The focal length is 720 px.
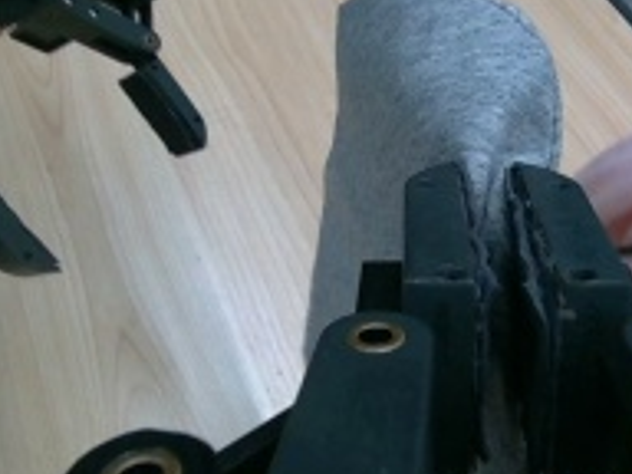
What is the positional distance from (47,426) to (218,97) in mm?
226

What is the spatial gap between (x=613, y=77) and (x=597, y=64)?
0.02m

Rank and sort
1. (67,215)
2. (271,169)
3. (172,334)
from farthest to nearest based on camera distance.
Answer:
(271,169), (67,215), (172,334)

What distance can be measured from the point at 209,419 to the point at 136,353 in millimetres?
50

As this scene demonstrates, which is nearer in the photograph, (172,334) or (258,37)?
(172,334)

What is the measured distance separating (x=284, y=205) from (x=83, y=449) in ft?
0.55

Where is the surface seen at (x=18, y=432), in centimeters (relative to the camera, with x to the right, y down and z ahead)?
(-13.1, 8.6, 35.2)

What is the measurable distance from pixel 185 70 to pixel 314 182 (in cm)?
12.2

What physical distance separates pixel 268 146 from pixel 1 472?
0.739 ft

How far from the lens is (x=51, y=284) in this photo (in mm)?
393

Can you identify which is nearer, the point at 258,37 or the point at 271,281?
the point at 271,281

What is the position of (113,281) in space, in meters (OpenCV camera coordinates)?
(-0.104, 0.022, 0.398)

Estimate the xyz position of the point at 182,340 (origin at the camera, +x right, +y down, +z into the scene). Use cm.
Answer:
(-6.6, 5.2, 38.4)

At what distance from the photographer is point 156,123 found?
0.31 metres

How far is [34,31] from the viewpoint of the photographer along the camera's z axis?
0.28 metres

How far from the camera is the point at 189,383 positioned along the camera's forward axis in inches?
14.62

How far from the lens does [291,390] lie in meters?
0.37

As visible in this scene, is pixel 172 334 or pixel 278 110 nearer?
pixel 172 334

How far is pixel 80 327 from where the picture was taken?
382 mm

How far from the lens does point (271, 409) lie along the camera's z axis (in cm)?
36.7

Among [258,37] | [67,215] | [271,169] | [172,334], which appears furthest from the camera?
[258,37]

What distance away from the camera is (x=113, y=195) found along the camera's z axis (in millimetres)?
428

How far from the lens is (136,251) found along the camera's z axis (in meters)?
0.41
